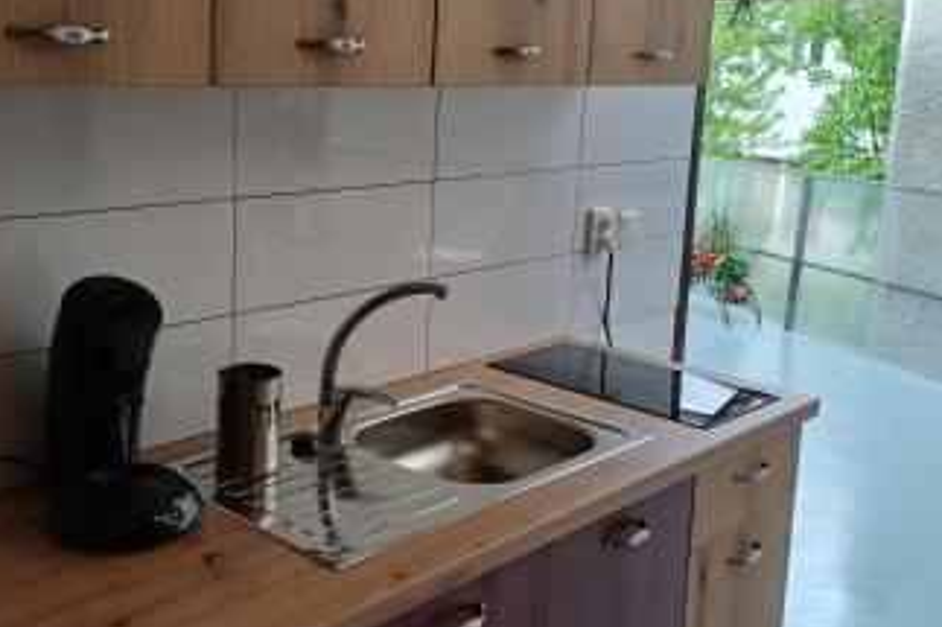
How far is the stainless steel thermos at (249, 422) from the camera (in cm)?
152.0
